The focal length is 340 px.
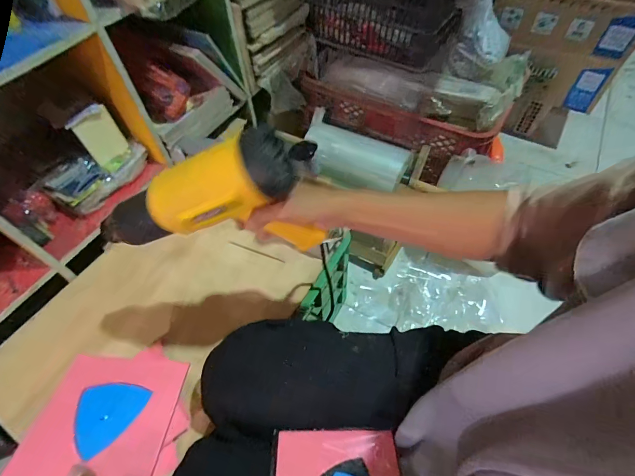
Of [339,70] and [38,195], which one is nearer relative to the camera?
[38,195]

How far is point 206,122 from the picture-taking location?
81.3 cm

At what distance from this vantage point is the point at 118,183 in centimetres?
70.3

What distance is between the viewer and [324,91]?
3.393 feet

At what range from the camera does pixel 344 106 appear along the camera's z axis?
3.435 feet

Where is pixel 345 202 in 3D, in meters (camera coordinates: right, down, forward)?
(0.030, -0.038, 0.365)

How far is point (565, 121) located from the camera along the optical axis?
1.274 meters

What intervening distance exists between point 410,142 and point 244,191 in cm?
82.0

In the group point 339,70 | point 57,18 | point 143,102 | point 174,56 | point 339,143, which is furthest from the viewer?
point 339,70

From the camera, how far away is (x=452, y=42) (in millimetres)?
950

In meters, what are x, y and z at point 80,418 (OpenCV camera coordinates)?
(-0.257, 0.196, 0.370)

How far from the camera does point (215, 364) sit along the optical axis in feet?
1.546

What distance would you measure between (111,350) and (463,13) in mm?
1137

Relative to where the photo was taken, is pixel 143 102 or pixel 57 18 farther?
pixel 143 102

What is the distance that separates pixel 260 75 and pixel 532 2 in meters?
0.823

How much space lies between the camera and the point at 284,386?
0.469 meters

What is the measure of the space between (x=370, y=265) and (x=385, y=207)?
0.646m

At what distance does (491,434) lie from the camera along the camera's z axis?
285mm

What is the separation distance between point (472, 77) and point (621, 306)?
93.9cm

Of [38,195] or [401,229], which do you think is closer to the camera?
[401,229]

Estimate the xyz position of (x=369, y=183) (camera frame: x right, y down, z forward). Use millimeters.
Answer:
(136, -143, 889)

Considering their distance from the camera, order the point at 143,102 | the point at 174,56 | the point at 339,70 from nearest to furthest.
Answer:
the point at 143,102, the point at 174,56, the point at 339,70

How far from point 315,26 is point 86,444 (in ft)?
3.545
